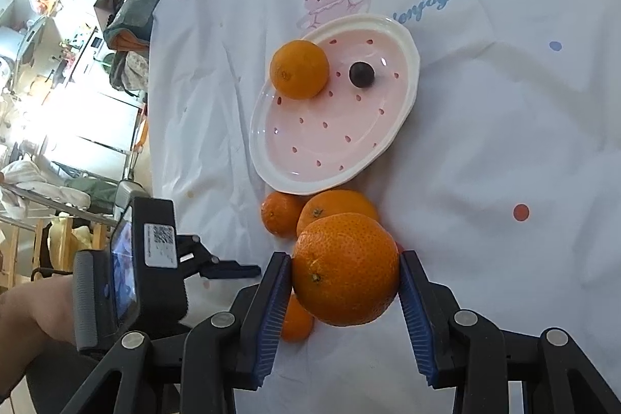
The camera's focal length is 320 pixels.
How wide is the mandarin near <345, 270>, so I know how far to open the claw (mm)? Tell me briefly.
Just about 37 mm.
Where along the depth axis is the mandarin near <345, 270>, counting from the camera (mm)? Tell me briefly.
Around 97 mm.
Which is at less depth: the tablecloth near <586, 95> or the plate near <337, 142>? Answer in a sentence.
It looks like the tablecloth is nearer.
